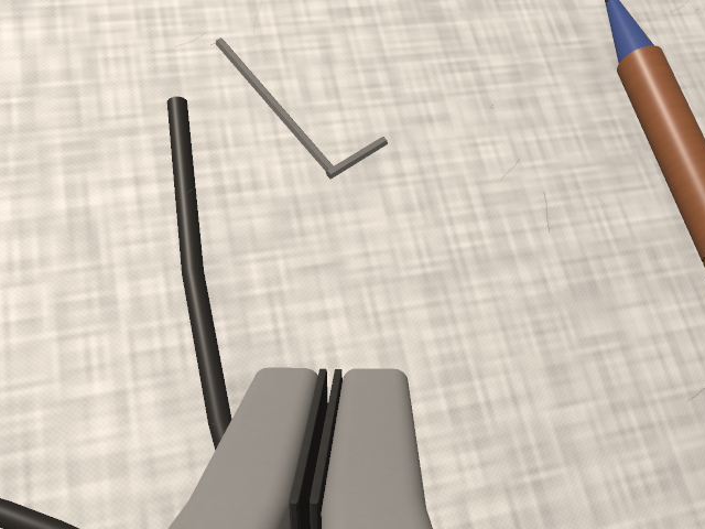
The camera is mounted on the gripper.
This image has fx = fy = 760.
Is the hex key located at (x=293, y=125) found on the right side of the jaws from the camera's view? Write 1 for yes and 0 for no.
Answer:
0
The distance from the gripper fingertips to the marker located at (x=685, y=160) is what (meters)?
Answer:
About 0.199 meters
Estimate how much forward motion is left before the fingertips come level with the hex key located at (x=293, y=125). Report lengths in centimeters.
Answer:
About 16.6 centimeters
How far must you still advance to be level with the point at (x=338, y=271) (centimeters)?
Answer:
About 13.4 centimeters
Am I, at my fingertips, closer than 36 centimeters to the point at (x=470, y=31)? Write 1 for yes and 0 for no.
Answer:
1
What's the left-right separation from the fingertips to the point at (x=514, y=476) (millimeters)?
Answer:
Right by 40 millimeters
